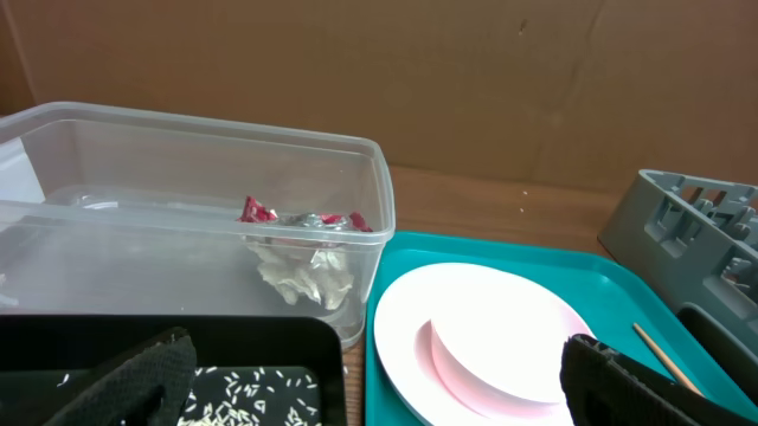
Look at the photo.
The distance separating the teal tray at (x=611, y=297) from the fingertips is 0.402m.
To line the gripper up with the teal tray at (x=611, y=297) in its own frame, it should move 0.247m right and 0.187m down.
